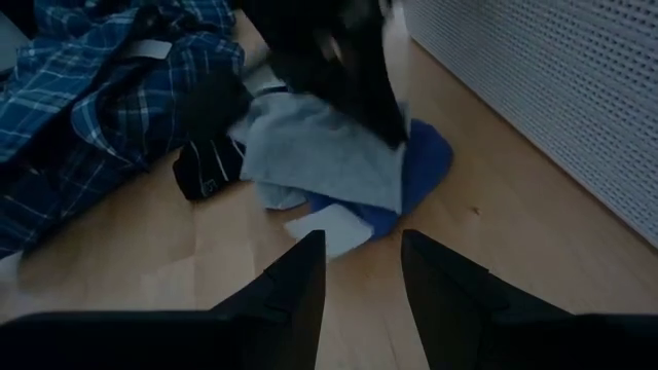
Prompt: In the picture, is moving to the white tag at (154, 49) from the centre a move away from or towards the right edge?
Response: away from

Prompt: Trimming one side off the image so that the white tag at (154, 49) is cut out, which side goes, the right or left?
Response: left

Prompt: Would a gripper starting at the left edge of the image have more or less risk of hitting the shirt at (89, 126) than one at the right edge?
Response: more

